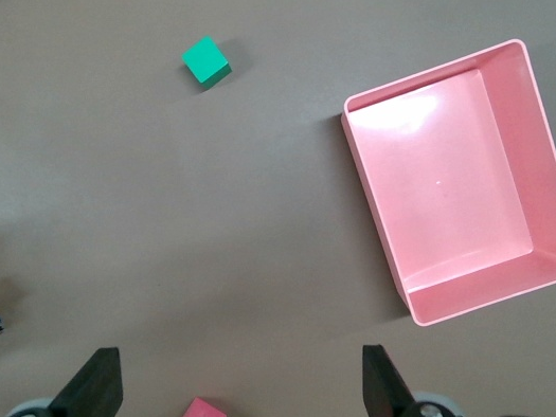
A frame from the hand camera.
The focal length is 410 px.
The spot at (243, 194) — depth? It's 63.6 centimetres away.
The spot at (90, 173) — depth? It's 63.3 centimetres away.
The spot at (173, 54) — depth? It's 61.5 centimetres away.
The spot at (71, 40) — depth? It's 61.3 centimetres away.
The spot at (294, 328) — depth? It's 65.7 centimetres away.
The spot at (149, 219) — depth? It's 64.0 centimetres away.
